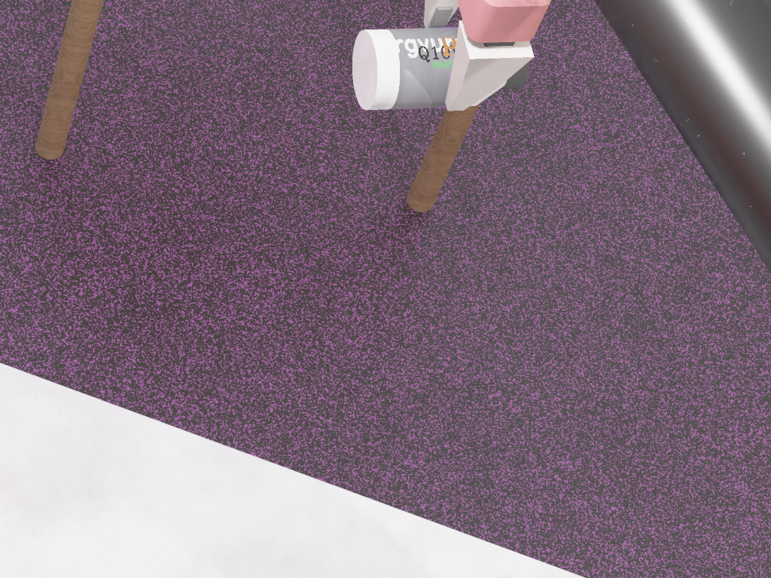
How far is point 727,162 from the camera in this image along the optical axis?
1.52 m

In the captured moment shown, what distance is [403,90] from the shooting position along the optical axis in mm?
1850

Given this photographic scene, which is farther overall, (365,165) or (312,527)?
(365,165)

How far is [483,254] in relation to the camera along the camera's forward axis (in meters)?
2.93

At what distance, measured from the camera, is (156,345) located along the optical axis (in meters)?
2.78

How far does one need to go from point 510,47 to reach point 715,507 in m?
1.14

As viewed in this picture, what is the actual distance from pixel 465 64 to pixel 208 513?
388 mm

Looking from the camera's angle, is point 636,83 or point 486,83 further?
point 636,83

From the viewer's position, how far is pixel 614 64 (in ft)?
10.22

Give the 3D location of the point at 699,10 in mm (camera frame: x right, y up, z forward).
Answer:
(168, 149, 1548)

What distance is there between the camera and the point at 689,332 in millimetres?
2944

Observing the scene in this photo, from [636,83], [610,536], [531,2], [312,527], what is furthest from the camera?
[636,83]

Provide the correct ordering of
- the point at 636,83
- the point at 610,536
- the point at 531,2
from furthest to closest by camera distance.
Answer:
the point at 636,83 > the point at 610,536 > the point at 531,2

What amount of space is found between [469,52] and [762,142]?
313mm

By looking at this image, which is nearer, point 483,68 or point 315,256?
point 483,68

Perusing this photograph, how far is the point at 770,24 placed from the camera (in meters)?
1.54

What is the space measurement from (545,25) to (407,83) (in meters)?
1.29

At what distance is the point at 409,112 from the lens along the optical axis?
3.01 m

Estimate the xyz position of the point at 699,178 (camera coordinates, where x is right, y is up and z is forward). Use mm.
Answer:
(332, 116, 3058)

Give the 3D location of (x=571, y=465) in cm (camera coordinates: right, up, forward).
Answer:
(18.2, -17.2, 282.1)

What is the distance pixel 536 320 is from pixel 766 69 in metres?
1.39

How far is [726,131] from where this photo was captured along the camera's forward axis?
1.52 meters

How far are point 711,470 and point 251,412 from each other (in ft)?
1.52
